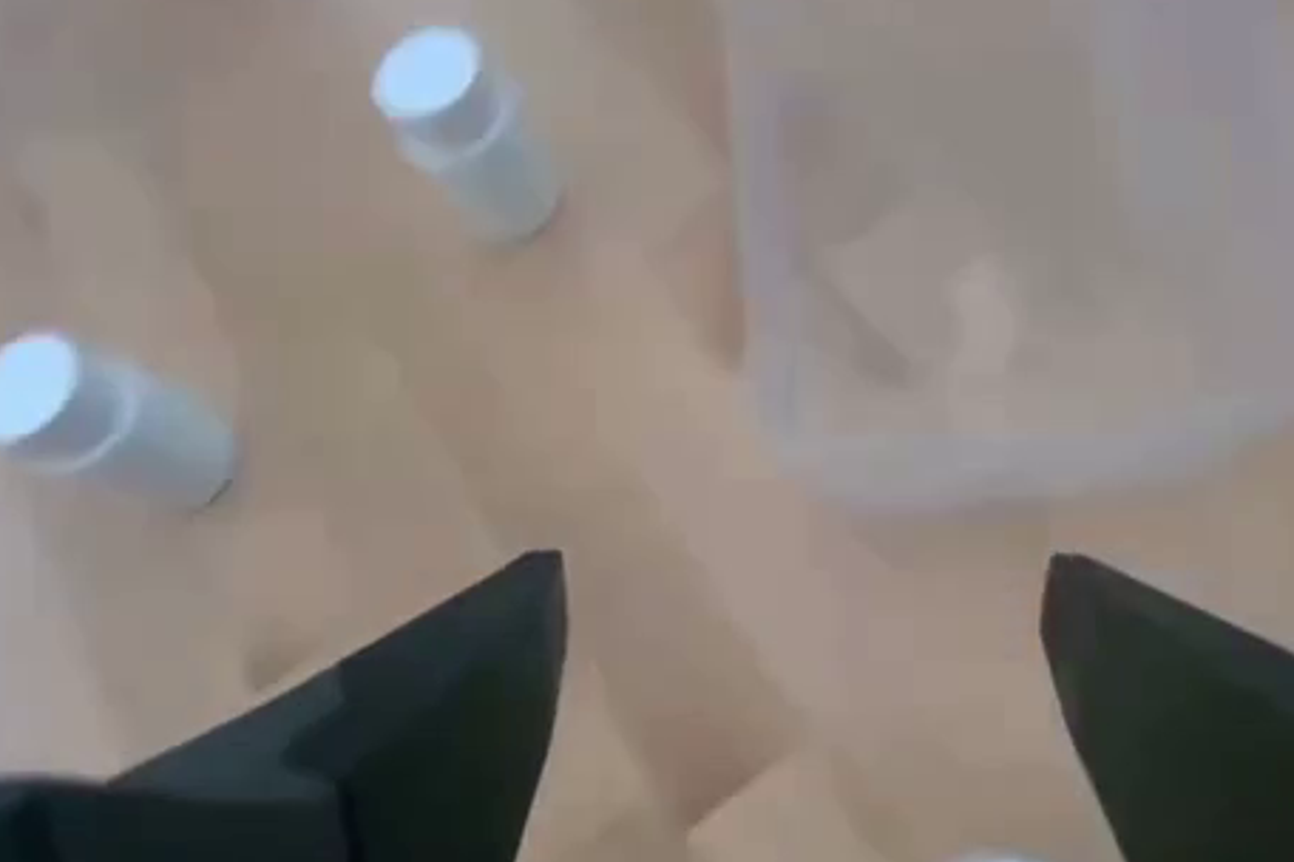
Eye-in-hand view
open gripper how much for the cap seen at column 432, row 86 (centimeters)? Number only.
3.4

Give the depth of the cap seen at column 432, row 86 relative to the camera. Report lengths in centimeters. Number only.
28.2

